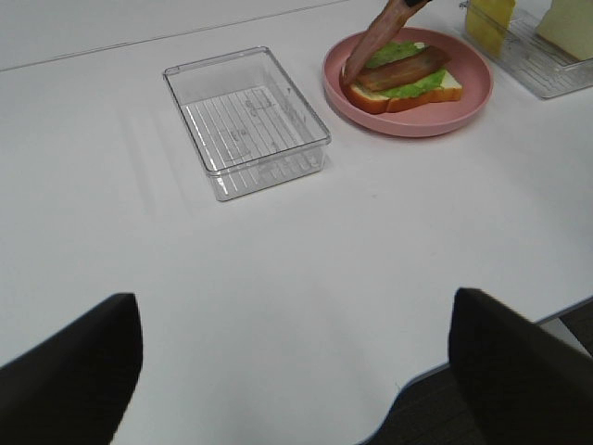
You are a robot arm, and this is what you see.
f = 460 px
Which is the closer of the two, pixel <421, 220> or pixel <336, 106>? pixel <421, 220>
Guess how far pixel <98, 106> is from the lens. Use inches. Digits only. 22.5
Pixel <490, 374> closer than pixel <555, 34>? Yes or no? yes
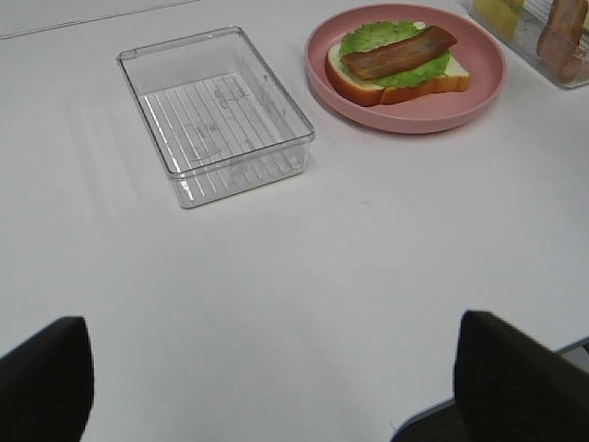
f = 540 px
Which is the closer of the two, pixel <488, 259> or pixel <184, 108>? pixel <488, 259>
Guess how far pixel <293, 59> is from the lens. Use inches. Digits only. 24.3
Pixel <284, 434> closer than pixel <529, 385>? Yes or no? no
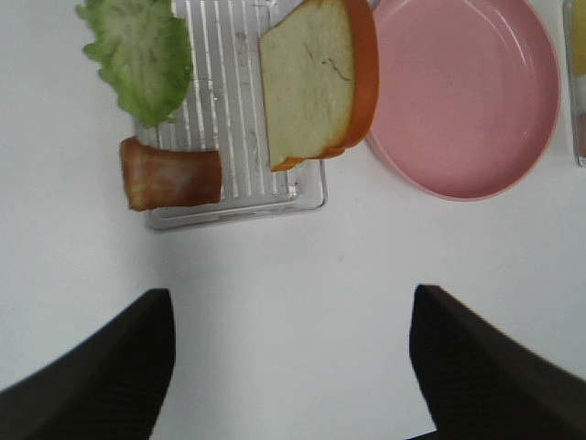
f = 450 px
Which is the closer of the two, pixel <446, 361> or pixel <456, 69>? pixel <446, 361>
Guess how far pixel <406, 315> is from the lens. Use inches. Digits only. 16.4
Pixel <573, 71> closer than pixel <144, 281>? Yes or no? no
